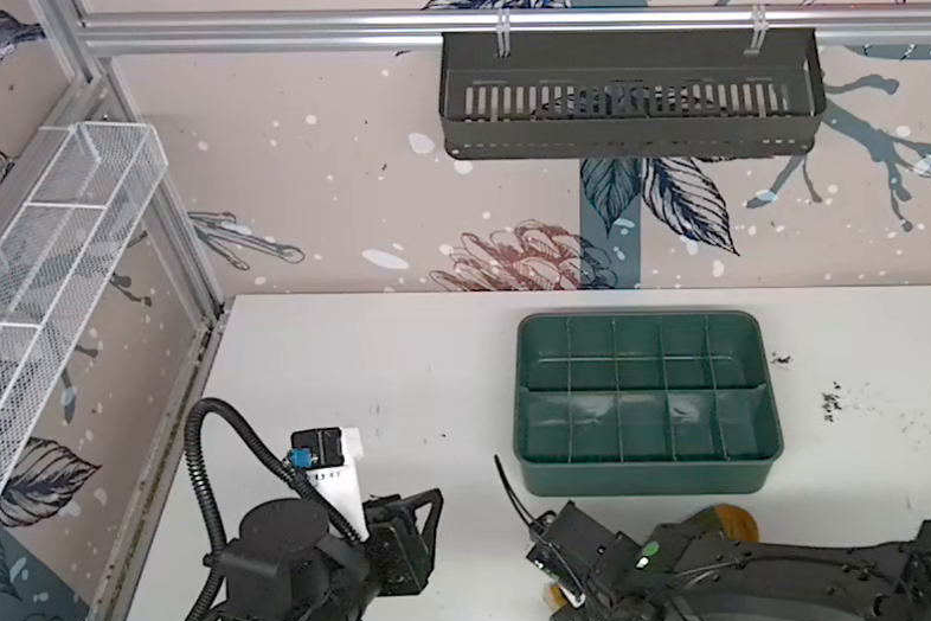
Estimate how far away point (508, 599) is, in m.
0.936
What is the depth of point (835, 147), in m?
1.080
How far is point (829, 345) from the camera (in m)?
1.181
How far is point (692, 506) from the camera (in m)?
1.001
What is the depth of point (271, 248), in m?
1.201
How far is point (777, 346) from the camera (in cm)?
117.0
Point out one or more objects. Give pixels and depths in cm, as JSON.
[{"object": "black hanging wire basket", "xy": [507, 94], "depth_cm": 95.2}, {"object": "white wire mesh shelf", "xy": [1, 309], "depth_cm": 78.7}, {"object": "green plastic compartment tray", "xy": [610, 403], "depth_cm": 108.8}, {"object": "aluminium top crossbar", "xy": [104, 30], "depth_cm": 93.8}]
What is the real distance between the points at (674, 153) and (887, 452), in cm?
46.3
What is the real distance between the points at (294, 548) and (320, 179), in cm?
69.2
